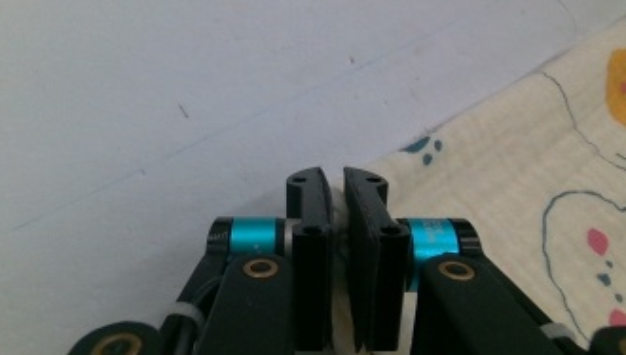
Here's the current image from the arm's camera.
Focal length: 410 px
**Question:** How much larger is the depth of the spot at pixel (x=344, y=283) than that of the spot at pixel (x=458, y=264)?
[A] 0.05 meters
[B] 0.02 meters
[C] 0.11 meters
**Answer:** B

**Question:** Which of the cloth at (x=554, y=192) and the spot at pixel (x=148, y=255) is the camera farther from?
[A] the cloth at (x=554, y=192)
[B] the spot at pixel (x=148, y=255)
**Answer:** A

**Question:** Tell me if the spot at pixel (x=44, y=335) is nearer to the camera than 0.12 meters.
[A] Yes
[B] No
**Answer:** A

